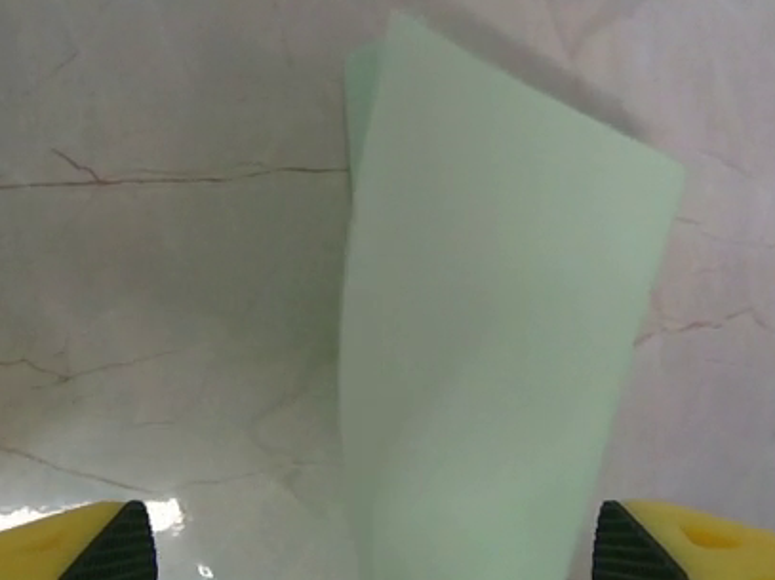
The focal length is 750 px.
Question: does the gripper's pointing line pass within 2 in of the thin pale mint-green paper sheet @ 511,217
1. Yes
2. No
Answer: 1

